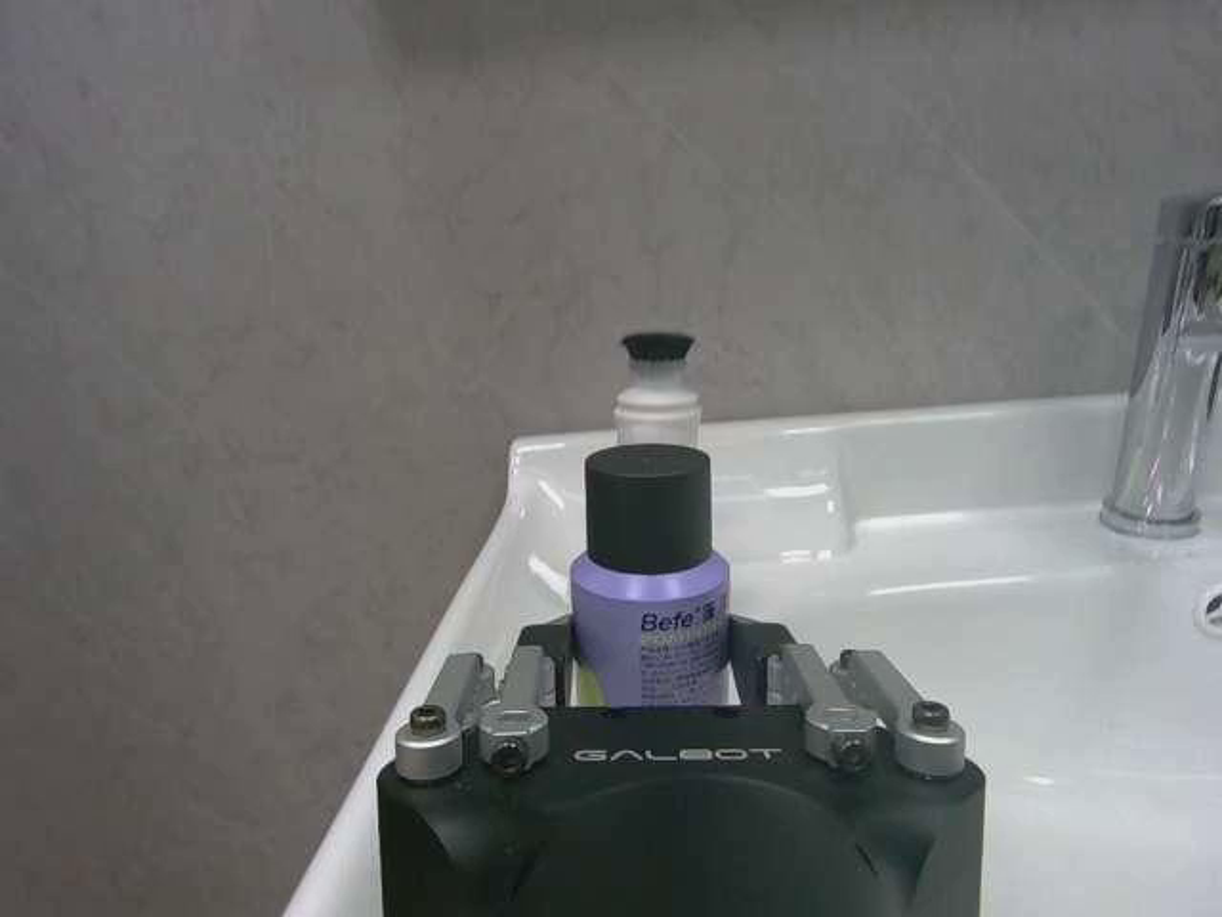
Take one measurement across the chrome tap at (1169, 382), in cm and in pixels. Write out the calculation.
Physical size ≈ 18.6 cm
Edge pixels: (1147, 535), (1196, 195)
Size in pixels = sqrt((1196 - 1147)^2 + (535 - 195)^2) = 344 px
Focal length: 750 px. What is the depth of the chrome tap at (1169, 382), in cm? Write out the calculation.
Depth = focal length * physical size / size in pixels = 750 * 18.6 / 344 = 40.6 cm
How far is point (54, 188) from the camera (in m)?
0.472
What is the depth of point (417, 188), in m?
0.467
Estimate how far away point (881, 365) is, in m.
0.487
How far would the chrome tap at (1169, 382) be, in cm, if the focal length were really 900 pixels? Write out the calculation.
Depth = focal length * physical size / size in pixels = 900 * 18.6 / 344 = 48.7 cm
